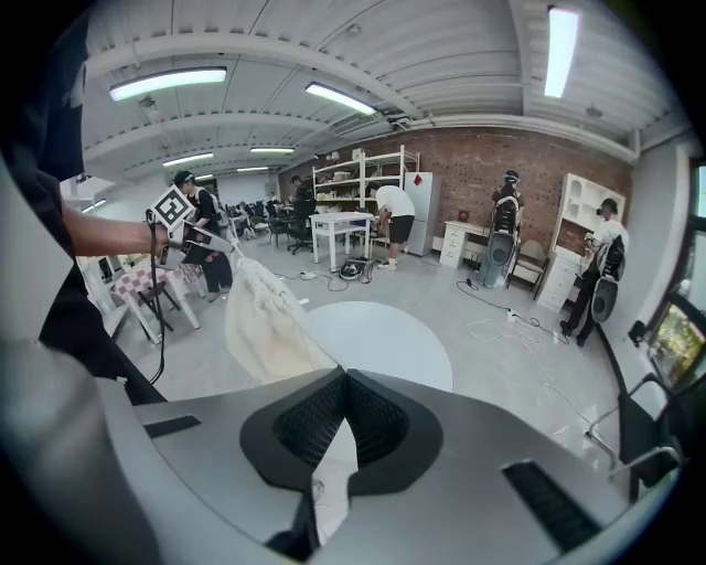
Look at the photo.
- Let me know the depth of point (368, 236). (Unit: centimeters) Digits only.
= 252
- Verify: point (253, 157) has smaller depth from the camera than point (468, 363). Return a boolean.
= false
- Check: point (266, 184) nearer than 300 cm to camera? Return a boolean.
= false
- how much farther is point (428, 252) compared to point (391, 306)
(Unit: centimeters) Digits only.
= 145
